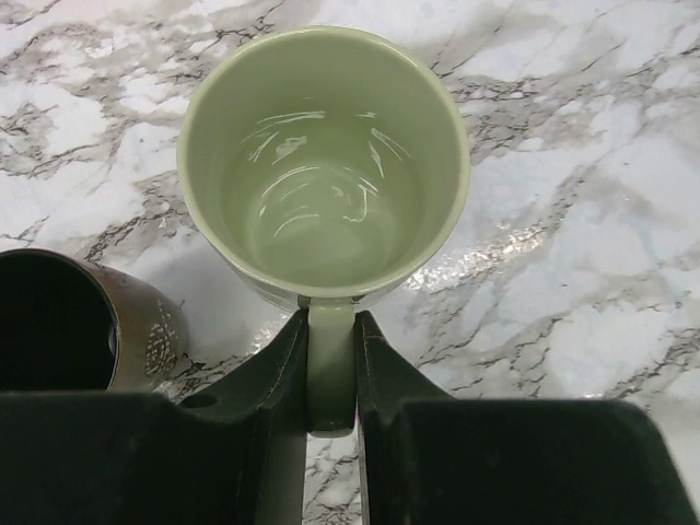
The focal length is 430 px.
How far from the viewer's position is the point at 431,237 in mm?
136

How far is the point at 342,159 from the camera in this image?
7.17 inches

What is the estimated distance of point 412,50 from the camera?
0.238 m

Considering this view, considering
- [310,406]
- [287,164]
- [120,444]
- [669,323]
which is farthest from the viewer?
[669,323]

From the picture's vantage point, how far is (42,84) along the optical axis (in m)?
0.241

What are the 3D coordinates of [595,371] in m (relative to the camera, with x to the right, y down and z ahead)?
(0.125, 0.053, 0.219)

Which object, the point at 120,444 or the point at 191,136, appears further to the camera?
the point at 191,136

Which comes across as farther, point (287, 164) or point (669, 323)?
point (669, 323)

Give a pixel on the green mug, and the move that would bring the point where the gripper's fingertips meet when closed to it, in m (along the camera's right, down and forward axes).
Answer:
(328, 164), offset (-0.004, -0.063, 0.035)

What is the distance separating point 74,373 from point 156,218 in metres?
0.087

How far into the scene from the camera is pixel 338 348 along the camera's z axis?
13.0cm

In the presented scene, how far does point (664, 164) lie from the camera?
228 millimetres

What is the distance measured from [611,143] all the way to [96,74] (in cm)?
28.9

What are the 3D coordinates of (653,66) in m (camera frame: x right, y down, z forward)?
(0.166, -0.111, 0.234)

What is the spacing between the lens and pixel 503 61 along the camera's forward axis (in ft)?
0.774

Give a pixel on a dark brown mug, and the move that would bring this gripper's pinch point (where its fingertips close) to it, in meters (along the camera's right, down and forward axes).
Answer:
[77,327], offset (-0.118, 0.008, 0.043)

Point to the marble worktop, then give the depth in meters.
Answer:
(570, 272), 0.224 meters

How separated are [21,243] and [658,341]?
34.4cm

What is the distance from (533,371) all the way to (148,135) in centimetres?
24.3

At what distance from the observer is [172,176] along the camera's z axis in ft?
0.766
